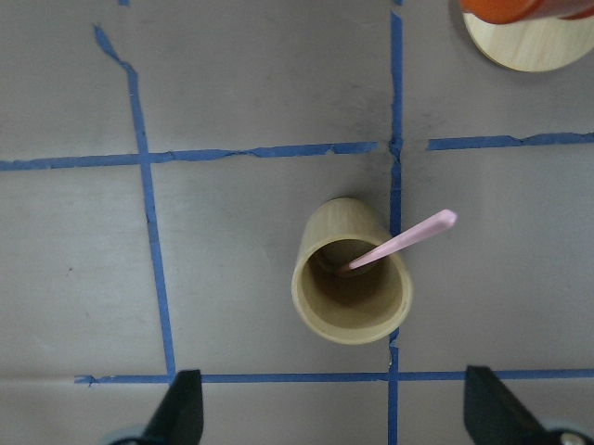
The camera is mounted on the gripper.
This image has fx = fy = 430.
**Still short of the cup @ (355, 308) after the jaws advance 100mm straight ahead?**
yes

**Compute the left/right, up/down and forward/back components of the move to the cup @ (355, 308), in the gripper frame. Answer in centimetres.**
The gripper should go 3.4cm to the right, 2.9cm down and 18.7cm forward.

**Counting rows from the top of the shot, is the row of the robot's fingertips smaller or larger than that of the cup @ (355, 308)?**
The row number is larger for the robot's fingertips.

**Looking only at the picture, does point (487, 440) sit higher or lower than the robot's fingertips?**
In the picture, point (487, 440) appears lower than the robot's fingertips.

